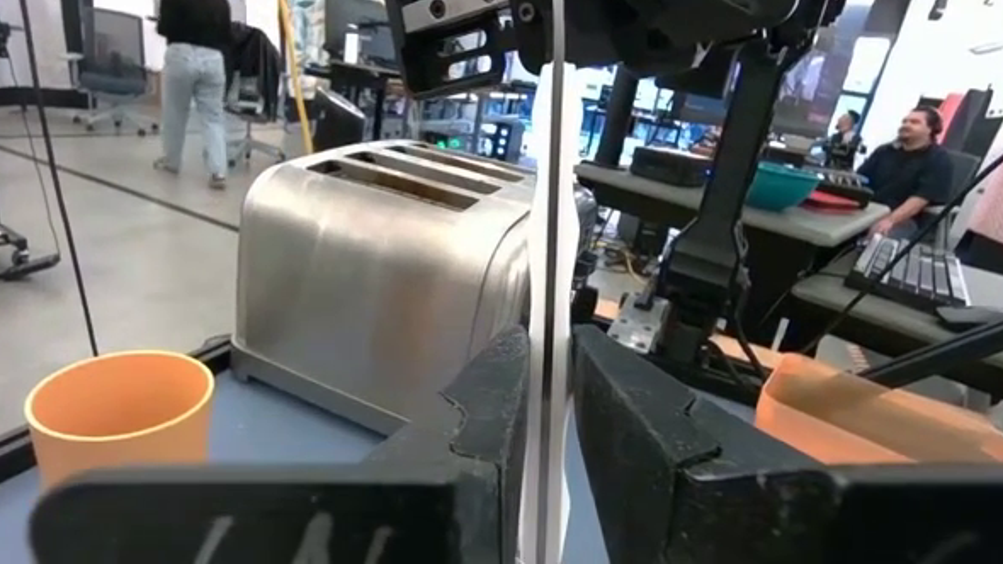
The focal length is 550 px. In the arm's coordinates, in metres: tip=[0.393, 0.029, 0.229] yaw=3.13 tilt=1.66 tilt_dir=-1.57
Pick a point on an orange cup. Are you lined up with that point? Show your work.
Orange cup: at (118, 410)
Going straight down, the gripper lands at: (553, 359)
Offset right in the picture ≈ -0.200 m
Offset up in the picture ≈ 0.169 m (as if seen from straight overhead; perspective puts the point's pixel below the landing spot)
Picture right, in the arm's axes = (cos(yaw), sin(yaw)) = (cos(3.13), sin(3.13)) = (-1.000, 0.012)
Picture up, in the arm's axes = (-sin(yaw), cos(yaw)) = (-0.012, -1.000)
Move = offset right × picture right + offset up × picture up = -0.200 × (-1.000, 0.012) + 0.169 × (-0.012, -1.000) = (0.198, -0.171) m
Target = tip + move = (0.393, 0.029) + (0.198, -0.171) = (0.591, -0.142) m
Length of the move = √(0.198² + (-0.171)²) = 0.262 m
Lined up (within 0.02 m)? 0.262 ≥ 0.02, so no
